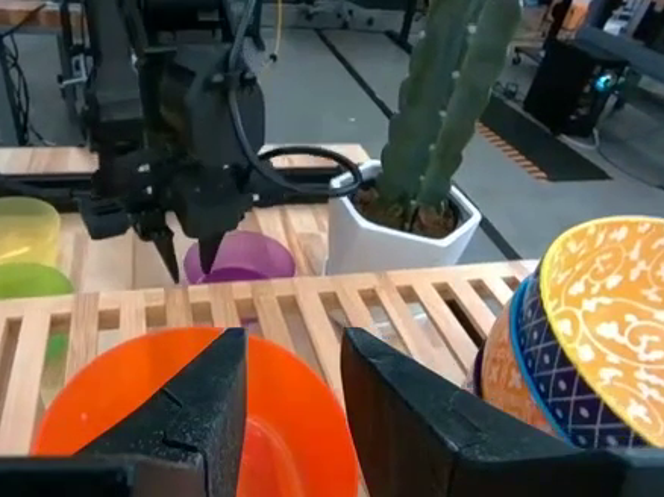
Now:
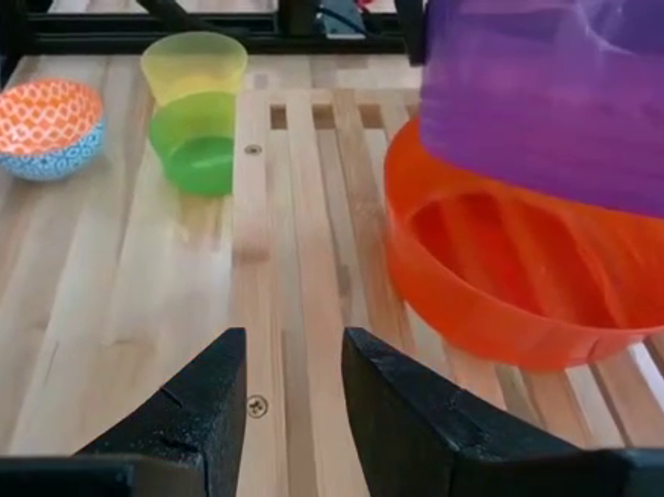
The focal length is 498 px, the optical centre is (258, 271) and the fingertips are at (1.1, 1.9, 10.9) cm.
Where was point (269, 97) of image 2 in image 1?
[8, 309]
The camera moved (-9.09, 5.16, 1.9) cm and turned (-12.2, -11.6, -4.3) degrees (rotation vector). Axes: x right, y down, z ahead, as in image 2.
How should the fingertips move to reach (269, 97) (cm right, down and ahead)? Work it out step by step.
Same point in image 1: (8, 309)
Lens distortion: small
Corrected for the turn = (8, 309) rotated by (12.2, 11.6, 4.3) degrees = (124, 189)
Disparity in x = 124 - 269 = -145 px
Pixels from centre = 124 - 258 = -134 px
Depth = (focal length × move right - pixels from centre × move ahead) / disparity = (498 × (-9.09) - (-134) × 1.9) / (-145) = (-4526.82 - (-254.6)) / (-145) = -4272.22 / (-145) = 29.5 cm
Right of the camera = (x - centre x) × depth / focal length = (269 - 258) × 29.5 / 498 = 0.7 cm
Down from the camera = (y - centre y) × depth / focal length = (97 - 271) × 29.5 / 498 = -10.3 cm
Offset = (right, down, depth) - fingertips = (0.7, -10.3, 29.5) - (1.1, 1.9, 10.9) = (-0.4, -12.2, 18.6) cm
Is that point where the fingertips would close? no
